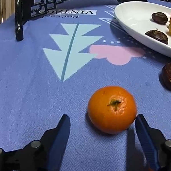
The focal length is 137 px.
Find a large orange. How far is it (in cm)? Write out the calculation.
Position in the image: (112, 109)
Opposite edges: (88, 118), (135, 101)
Size in pixels = √((135 - 88)² + (118 - 101)²) = 50 px
Real size ≈ 4.3 cm
Distance = focal length · real size / size in pixels = 137 · 4.3 / 50 = 11.8 cm
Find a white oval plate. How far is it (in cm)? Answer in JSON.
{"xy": [132, 15], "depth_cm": 29.3}
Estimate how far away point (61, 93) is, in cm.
15.6
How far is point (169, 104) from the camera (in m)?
0.15
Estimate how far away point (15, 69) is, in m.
0.18
